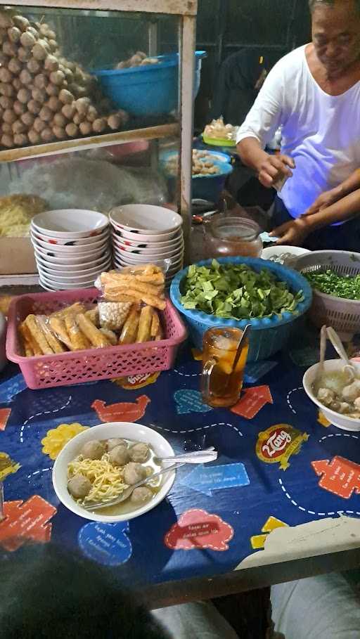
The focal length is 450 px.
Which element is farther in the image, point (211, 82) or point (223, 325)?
point (211, 82)

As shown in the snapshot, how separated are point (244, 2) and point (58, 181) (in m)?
3.82

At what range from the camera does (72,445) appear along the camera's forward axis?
2.99 feet

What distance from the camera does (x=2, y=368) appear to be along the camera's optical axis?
3.89 ft

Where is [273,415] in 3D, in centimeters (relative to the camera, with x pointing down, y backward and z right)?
(23, -108, 23)

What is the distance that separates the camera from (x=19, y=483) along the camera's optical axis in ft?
2.94

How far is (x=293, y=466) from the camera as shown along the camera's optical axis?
37.8 inches

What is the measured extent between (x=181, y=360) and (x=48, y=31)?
0.99 metres

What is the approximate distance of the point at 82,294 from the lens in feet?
4.41

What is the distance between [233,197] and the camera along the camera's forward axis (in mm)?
3271

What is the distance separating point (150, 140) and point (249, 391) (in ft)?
2.84

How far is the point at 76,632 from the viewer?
46 centimetres

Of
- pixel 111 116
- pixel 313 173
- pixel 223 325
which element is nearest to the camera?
pixel 223 325

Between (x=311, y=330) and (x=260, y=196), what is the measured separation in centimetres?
209

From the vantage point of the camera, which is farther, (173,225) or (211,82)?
(211,82)

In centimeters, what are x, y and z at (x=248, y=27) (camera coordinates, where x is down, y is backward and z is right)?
(-286, -437, 67)

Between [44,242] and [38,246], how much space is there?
0.12 feet

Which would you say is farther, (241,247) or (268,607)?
(241,247)

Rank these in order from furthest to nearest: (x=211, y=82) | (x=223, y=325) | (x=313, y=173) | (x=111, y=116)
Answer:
1. (x=211, y=82)
2. (x=313, y=173)
3. (x=111, y=116)
4. (x=223, y=325)

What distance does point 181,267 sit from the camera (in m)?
1.51

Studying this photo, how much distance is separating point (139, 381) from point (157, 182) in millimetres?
738

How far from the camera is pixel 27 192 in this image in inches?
58.8

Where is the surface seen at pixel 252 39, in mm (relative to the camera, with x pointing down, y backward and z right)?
(-2764, -4387, 717)
